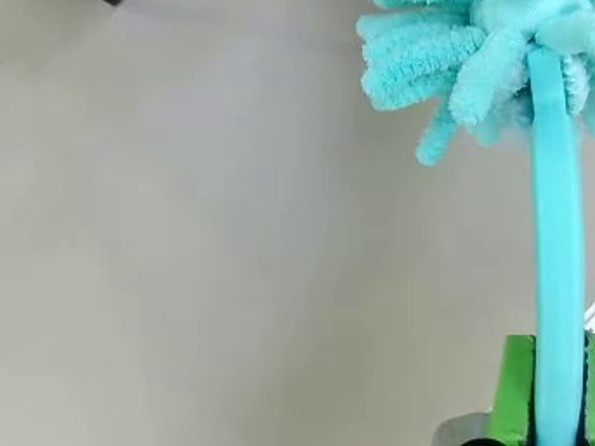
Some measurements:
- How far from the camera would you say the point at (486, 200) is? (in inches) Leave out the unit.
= 16.9
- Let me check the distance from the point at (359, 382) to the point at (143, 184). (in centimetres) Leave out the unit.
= 19.5
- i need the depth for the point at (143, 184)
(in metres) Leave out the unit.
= 0.383
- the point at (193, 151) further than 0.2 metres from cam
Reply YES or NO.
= YES
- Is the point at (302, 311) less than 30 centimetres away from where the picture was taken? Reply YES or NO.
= NO
